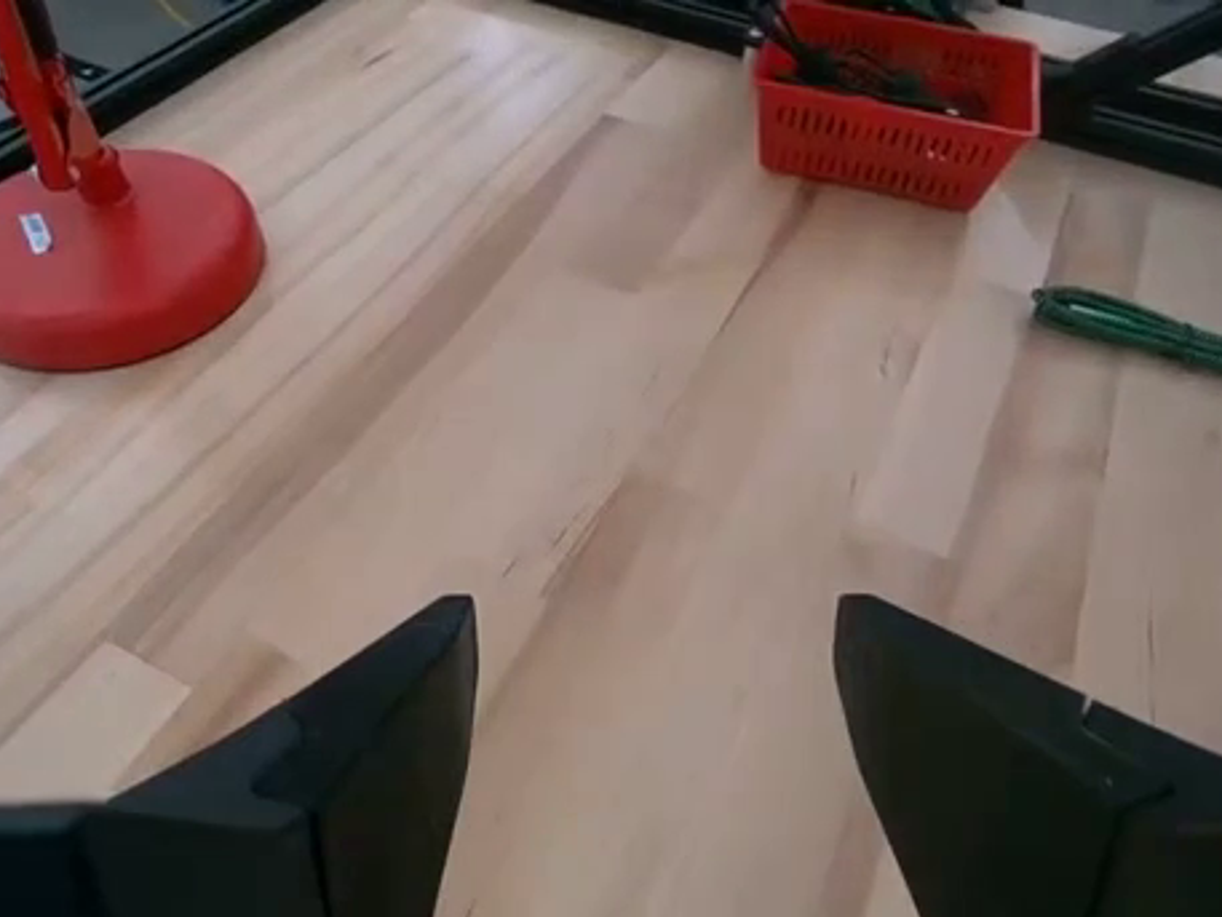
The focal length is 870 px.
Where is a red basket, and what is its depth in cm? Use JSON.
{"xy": [902, 151], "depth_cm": 47.8}
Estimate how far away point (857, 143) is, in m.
0.48
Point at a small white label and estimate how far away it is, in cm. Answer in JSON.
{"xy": [33, 225], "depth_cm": 41.9}
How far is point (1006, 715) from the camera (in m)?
0.07
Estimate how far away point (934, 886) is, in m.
0.08
